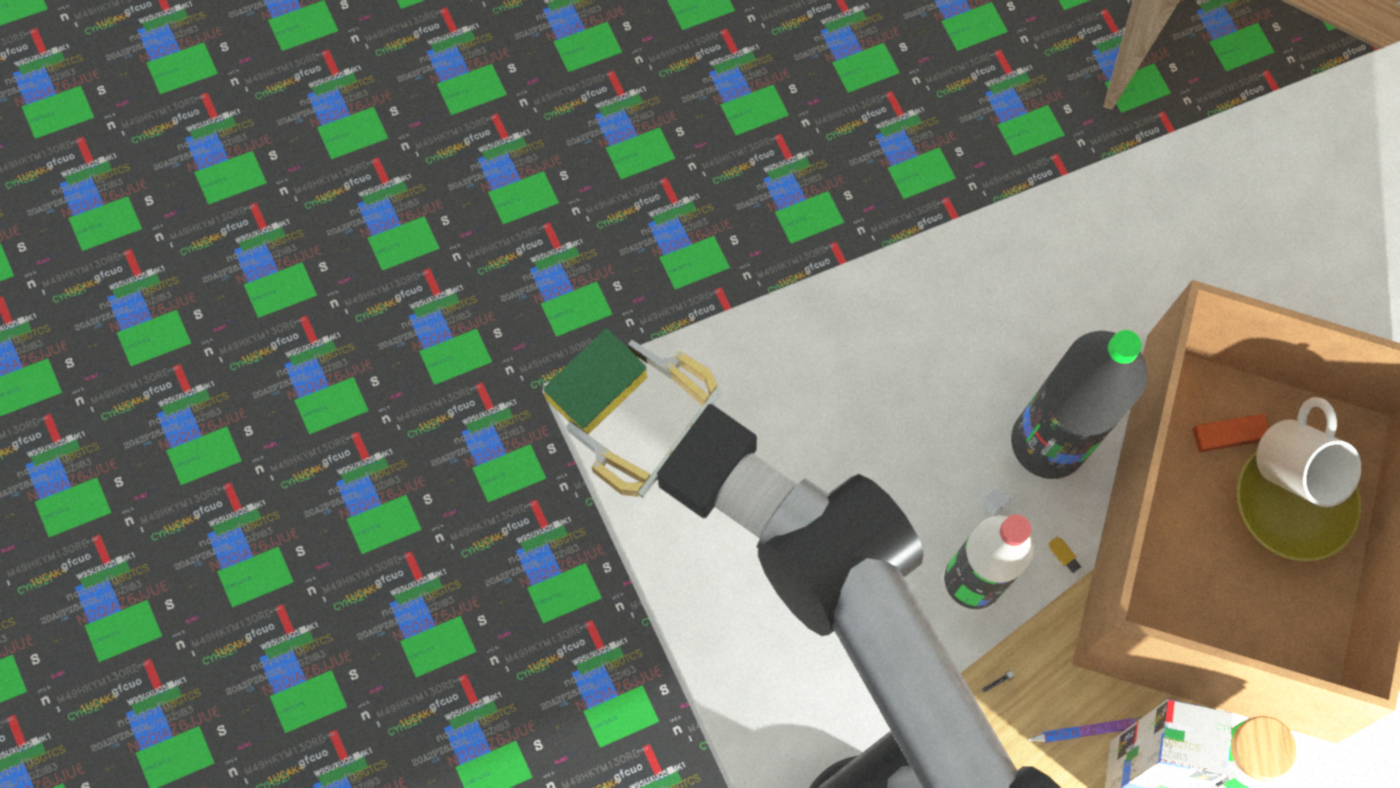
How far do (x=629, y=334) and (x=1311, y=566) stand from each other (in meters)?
1.13

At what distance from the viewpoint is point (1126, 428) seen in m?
2.76

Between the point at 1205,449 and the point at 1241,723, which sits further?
the point at 1205,449

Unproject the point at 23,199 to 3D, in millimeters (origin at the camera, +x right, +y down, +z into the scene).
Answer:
(-950, -273, 3462)

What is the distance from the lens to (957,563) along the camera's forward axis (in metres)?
2.60

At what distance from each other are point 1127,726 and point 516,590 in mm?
1013

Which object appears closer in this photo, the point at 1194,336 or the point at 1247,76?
the point at 1194,336

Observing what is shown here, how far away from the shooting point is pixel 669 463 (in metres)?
2.37

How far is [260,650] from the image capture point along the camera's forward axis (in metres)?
3.29

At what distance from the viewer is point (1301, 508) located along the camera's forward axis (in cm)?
274.8

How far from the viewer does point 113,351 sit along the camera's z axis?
3.40 metres

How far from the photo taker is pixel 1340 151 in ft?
9.56

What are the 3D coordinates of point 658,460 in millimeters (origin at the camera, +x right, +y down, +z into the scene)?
(-45, 73, 2688)

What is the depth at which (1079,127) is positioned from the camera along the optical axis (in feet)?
12.12

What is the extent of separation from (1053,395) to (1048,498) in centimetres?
19.3

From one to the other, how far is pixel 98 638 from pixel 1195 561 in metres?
1.46

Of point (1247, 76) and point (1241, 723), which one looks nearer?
point (1241, 723)
